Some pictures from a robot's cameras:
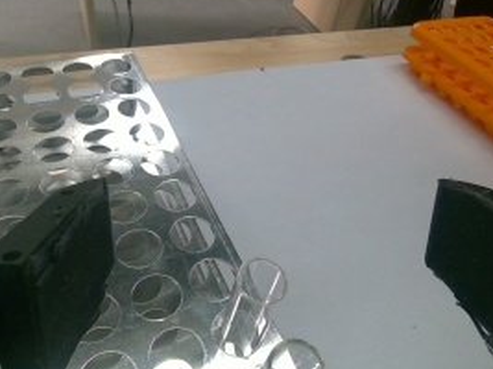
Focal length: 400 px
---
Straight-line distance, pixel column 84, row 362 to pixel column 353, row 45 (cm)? about 50.9 centimetres
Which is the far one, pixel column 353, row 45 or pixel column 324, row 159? pixel column 353, row 45
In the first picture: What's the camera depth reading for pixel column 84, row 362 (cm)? about 12.8 centimetres
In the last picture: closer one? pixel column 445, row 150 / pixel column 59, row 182 pixel column 59, row 182
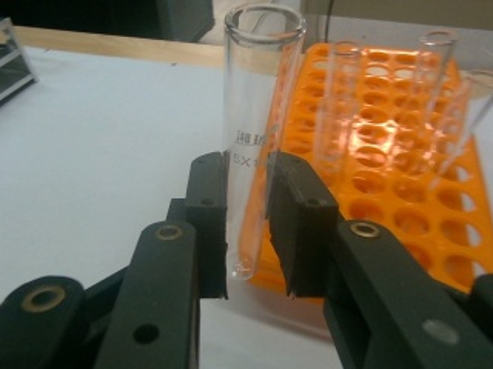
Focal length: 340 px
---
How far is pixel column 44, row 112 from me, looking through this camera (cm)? about 34.0 centimetres
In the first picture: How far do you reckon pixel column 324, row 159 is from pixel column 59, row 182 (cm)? about 21.5 centimetres
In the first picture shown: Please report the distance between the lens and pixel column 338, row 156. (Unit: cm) about 34.1 centimetres
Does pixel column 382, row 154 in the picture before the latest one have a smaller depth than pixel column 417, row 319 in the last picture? nope
